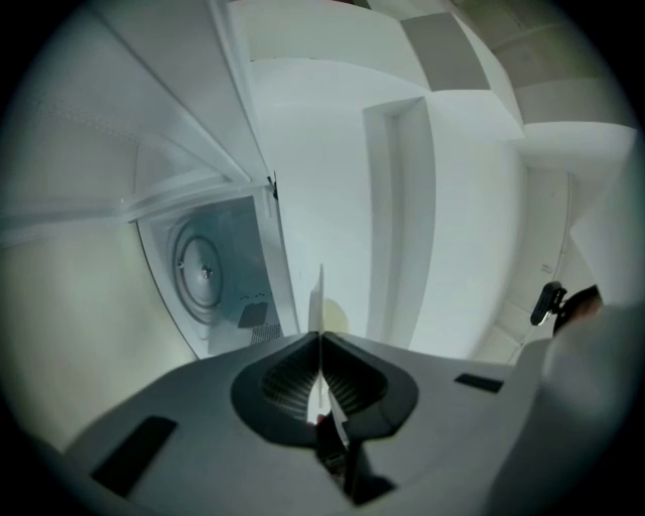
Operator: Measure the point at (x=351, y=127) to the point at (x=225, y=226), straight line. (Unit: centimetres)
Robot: About 52.3 centimetres.
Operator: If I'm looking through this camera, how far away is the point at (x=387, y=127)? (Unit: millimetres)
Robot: About 447 millimetres.
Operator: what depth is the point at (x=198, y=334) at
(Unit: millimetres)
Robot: About 246 millimetres.
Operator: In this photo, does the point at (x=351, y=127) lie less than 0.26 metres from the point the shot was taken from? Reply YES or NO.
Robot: NO.
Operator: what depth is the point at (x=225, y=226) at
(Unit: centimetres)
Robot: About 39.1 centimetres.
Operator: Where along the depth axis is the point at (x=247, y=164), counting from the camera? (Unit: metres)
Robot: About 0.112 metres.
